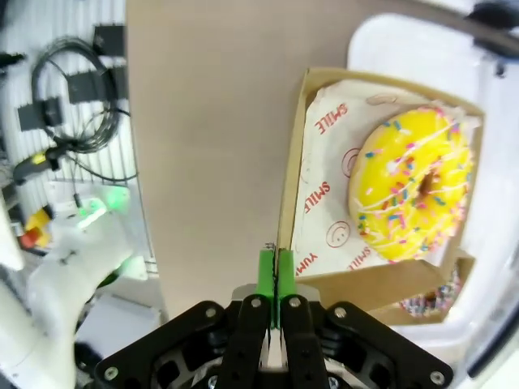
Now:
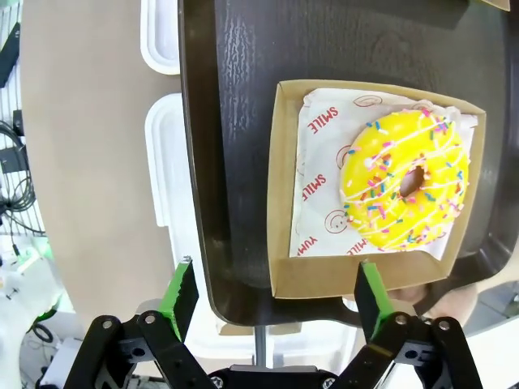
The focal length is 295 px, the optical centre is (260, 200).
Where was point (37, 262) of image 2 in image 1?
[104, 217]
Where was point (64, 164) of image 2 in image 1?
[190, 86]
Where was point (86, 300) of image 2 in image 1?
[180, 272]
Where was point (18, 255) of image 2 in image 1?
[79, 207]
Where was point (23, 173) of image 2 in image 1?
[100, 104]
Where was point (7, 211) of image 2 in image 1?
[69, 153]
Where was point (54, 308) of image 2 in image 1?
[116, 273]
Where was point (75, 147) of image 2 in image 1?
[213, 63]
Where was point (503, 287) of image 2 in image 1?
out of view
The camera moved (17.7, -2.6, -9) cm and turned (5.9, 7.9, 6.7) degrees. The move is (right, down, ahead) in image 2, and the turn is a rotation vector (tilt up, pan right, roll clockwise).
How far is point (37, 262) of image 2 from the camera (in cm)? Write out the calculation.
In image 1: (104, 217)
Lens distortion: too large to triangulate
Depth ≈ 56.7 cm
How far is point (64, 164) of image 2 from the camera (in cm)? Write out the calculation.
In image 1: (190, 86)
Lens distortion: too large to triangulate
Depth ≈ 39.0 cm
